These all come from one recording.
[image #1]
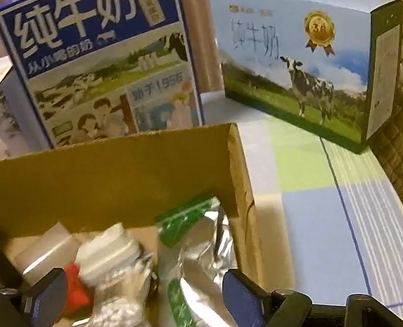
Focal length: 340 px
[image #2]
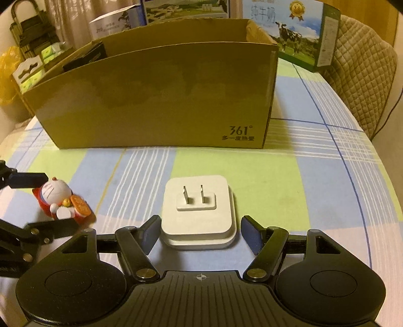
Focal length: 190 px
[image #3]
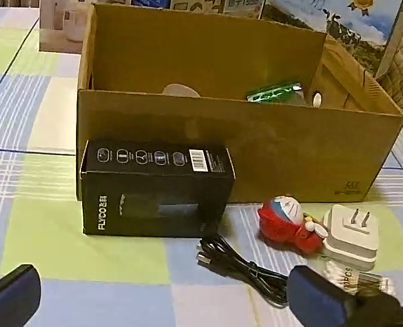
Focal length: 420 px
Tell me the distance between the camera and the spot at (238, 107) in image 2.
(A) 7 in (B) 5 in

A

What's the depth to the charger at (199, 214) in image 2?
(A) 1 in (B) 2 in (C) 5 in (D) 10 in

C

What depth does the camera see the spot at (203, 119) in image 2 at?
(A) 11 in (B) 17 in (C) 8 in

C

